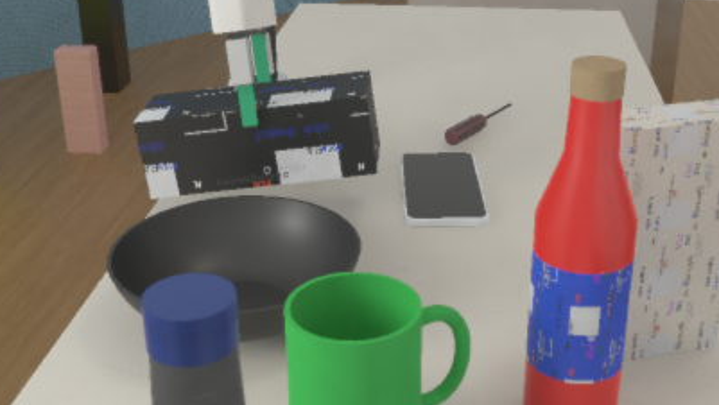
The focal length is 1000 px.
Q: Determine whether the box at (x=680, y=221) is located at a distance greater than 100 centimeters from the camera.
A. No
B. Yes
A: A.
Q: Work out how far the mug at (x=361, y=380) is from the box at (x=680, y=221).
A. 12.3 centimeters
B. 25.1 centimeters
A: B.
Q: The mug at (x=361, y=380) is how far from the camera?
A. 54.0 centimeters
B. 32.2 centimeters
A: A.
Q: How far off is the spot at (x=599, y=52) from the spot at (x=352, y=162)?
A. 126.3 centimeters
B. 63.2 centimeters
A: B.
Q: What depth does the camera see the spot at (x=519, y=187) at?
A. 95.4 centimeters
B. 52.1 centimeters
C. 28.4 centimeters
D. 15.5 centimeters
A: A.
